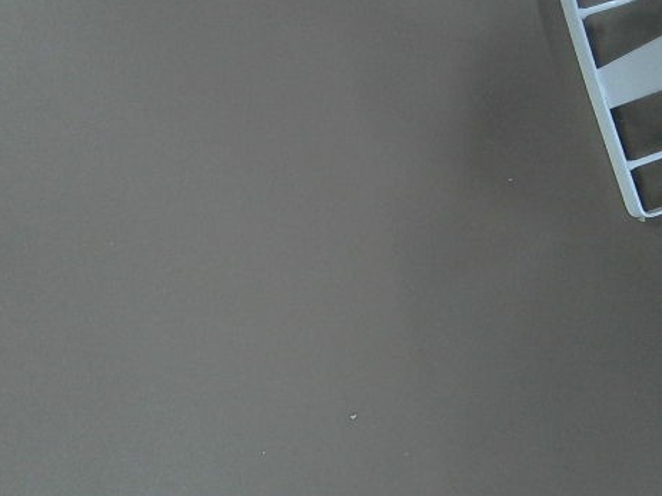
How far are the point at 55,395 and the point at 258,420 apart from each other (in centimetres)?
11.0

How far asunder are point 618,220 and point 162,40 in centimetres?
25.1

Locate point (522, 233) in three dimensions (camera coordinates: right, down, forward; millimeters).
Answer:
(98, -7, 347)

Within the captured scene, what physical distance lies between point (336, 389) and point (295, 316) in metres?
0.044

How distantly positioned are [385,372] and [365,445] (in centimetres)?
4.0

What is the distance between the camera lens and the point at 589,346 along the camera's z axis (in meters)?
0.350

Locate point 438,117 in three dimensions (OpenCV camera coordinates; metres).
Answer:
(0.054, -0.066, 0.344)

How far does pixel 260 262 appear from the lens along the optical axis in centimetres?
34.7

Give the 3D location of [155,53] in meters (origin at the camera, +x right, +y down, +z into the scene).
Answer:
(-0.091, -0.101, 0.341)

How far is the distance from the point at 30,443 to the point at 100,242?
0.382 ft

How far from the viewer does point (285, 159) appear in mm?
344

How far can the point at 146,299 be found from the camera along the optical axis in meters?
0.347

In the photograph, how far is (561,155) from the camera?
0.345 m

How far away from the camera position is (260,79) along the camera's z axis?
1.122 ft

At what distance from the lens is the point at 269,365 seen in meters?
0.349

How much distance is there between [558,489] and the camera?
1.159ft

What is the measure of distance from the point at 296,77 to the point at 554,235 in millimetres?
154

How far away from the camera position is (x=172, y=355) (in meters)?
0.348
